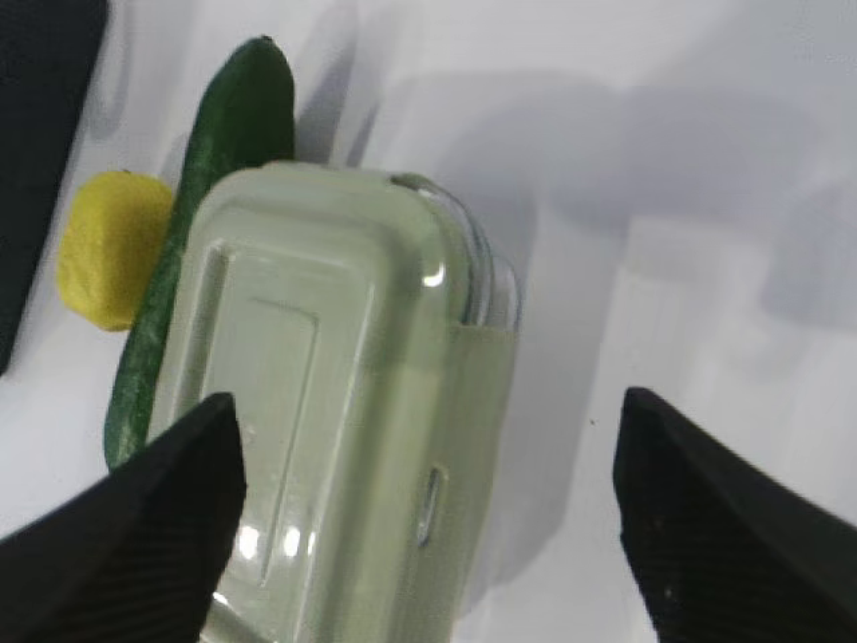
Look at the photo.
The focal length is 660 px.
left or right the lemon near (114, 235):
left
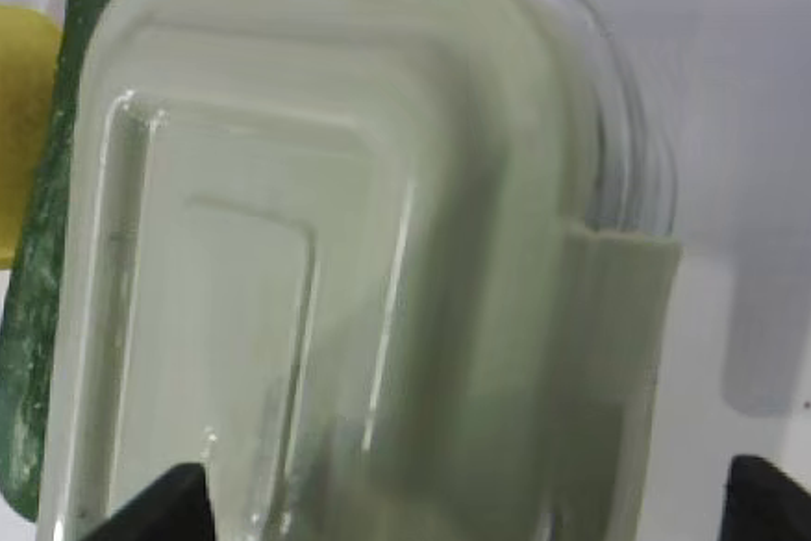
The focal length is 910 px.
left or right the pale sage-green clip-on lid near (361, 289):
left
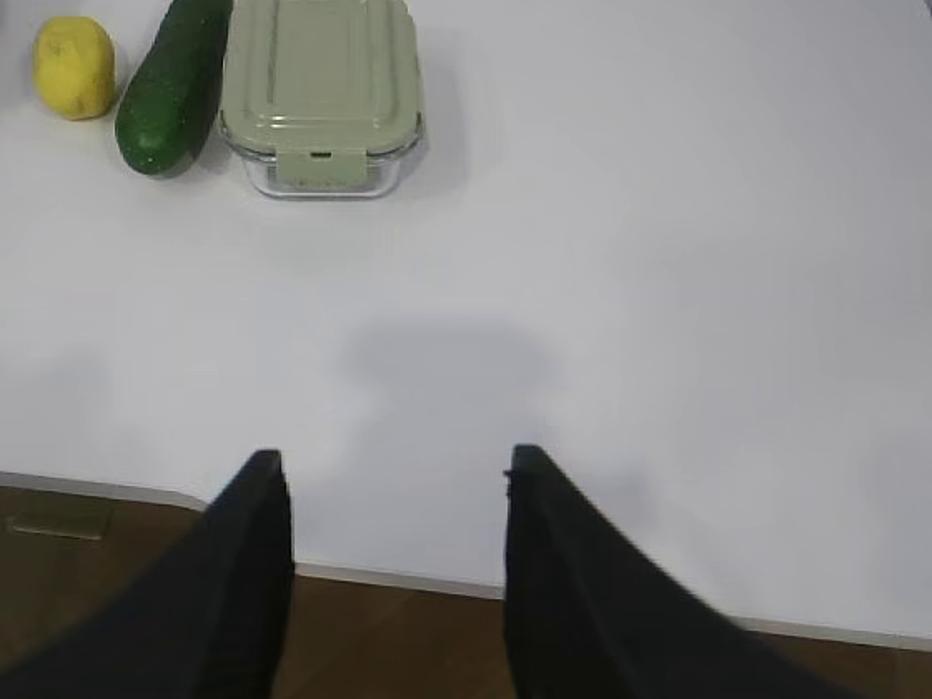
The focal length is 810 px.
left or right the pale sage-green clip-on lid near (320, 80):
left
